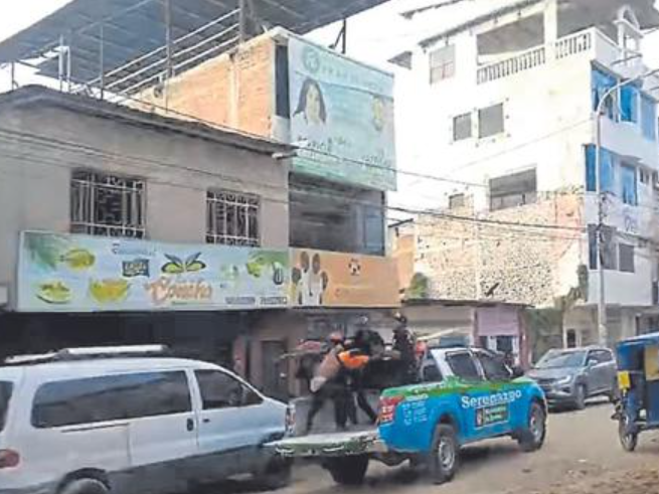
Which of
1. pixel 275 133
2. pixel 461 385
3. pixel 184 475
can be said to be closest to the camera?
pixel 184 475

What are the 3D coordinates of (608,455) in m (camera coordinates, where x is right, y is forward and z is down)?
(4.15, 14.69, 3.10)

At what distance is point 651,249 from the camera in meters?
41.4

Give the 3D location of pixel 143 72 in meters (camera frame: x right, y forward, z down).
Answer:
(-5.23, 27.65, -4.89)

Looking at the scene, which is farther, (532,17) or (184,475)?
(532,17)

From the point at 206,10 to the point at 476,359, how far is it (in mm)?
13823

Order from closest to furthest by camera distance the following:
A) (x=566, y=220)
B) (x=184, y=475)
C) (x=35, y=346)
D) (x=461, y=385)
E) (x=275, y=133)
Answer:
(x=184, y=475) < (x=461, y=385) < (x=35, y=346) < (x=275, y=133) < (x=566, y=220)

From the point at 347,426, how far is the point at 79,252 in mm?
6024

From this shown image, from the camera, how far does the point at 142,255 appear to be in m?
17.4

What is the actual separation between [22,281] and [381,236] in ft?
39.7

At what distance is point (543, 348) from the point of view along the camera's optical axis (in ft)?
117

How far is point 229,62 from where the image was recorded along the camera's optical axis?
75.3ft

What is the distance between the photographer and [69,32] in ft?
81.8

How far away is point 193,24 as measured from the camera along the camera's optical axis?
83.5 feet

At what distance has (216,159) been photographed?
773 inches

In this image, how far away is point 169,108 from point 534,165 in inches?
722

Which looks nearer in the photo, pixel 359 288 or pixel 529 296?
pixel 359 288

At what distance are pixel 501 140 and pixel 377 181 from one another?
1700 cm

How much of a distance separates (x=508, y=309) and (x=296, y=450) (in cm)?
2162

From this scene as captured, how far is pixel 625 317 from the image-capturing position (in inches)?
1655

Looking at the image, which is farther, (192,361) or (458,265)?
(458,265)

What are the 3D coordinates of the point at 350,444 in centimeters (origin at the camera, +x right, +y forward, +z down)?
(25, 1169, 234)

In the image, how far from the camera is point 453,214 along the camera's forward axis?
41069mm
